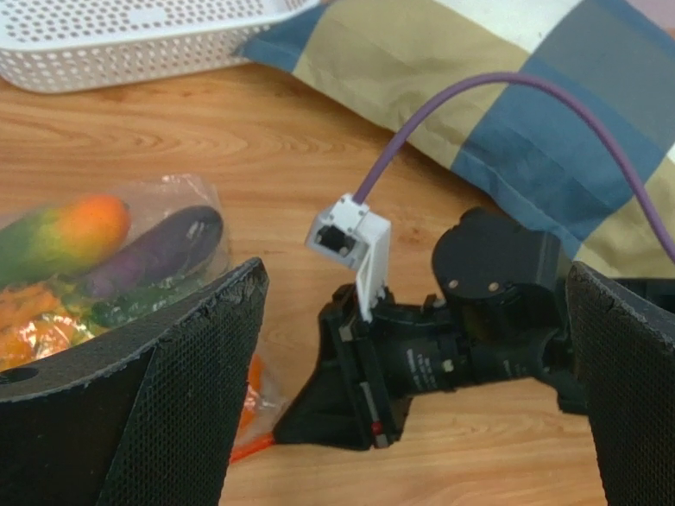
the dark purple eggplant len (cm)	11.0
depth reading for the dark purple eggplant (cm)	44.9
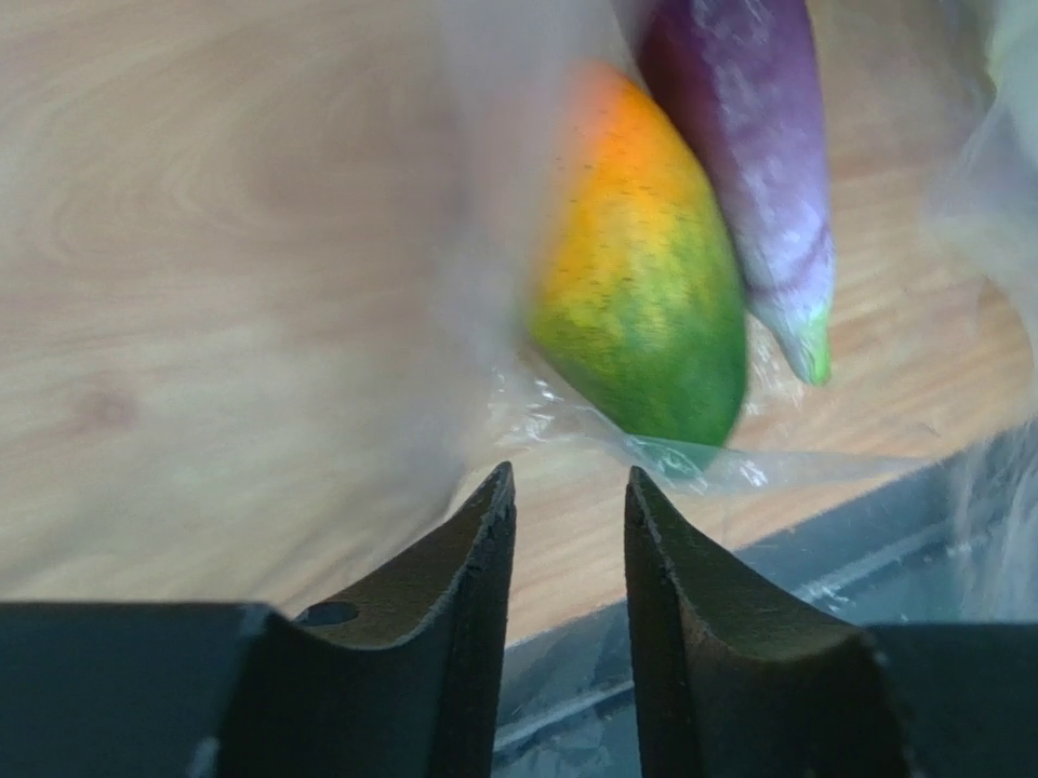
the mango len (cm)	8.1
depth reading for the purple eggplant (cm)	18.4
